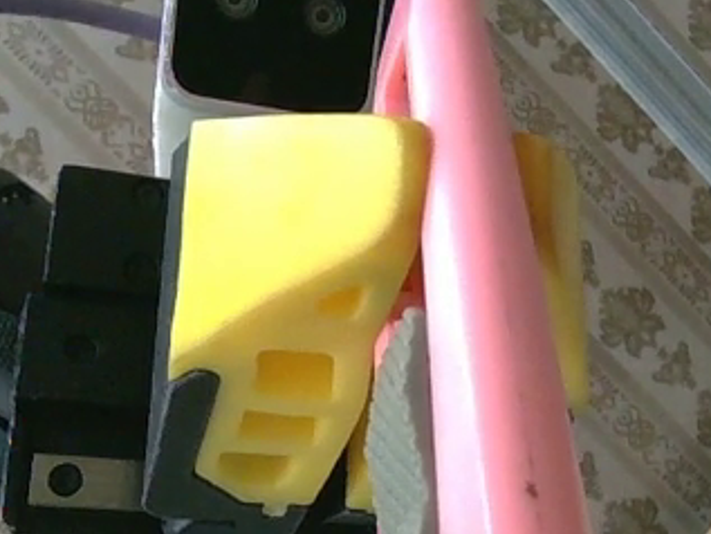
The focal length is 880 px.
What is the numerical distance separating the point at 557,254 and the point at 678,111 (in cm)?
80.4

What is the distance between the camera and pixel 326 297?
97 mm

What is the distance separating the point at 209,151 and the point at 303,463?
0.044m

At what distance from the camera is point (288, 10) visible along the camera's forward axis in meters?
0.182

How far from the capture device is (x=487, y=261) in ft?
0.263

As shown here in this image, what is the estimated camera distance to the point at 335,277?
96 mm

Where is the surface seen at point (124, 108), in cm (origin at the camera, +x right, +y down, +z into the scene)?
(-19.1, -12.9, 73.6)

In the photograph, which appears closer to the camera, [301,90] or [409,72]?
[409,72]

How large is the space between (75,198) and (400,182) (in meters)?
0.088

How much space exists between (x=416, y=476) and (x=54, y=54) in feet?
2.382

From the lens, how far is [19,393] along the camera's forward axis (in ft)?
0.498

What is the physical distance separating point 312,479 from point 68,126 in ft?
2.165

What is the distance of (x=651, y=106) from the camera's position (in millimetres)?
847

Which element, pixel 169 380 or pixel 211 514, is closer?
pixel 169 380

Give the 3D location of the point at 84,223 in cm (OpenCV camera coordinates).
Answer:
(-4.9, -0.8, 16.1)

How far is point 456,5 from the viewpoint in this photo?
0.342 feet

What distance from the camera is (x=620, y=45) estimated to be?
832 mm

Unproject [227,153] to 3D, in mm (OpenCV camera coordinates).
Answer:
(-16, -14, 109)

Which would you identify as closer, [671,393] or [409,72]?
[409,72]

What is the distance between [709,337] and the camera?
0.837 meters

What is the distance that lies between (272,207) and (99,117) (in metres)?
0.670

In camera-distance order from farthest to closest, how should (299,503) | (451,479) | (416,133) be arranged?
(299,503) > (416,133) > (451,479)

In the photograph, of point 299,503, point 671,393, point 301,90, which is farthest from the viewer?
point 671,393
